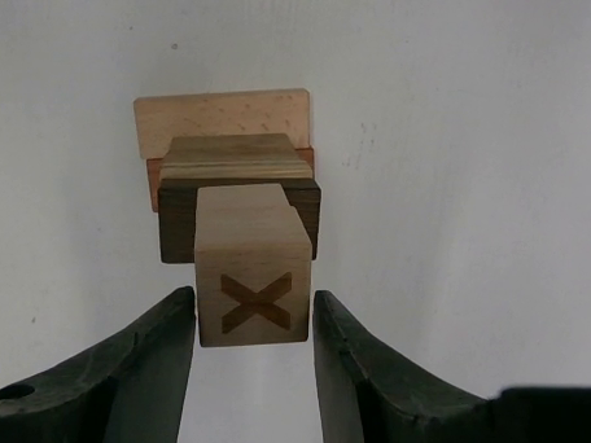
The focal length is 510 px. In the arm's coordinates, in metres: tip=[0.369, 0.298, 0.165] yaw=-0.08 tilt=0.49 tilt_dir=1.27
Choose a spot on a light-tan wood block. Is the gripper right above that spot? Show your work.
Light-tan wood block: pixel (253, 248)
Going straight down, the gripper lands at: (252, 298)
Error right in the picture ~ -0.001 m
Error up in the picture ~ 0.022 m
Picture right, in the arm's axes = (cos(yaw), sin(yaw)) = (cos(-0.08), sin(-0.08)) = (0.997, -0.080)
Picture up, in the arm's axes = (-sin(yaw), cos(yaw)) = (0.080, 0.997)
Move = error right * picture right + error up * picture up = -0.001 * (0.997, -0.080) + 0.022 * (0.080, 0.997) = (0.001, 0.022) m
Target = tip + move = (0.369, 0.298) + (0.001, 0.022) = (0.370, 0.320) m
Distance to move = sqrt(0.001**2 + 0.022**2) = 0.022 m
Lined up (within 0.02 m)? 0.022 >= 0.02, so no
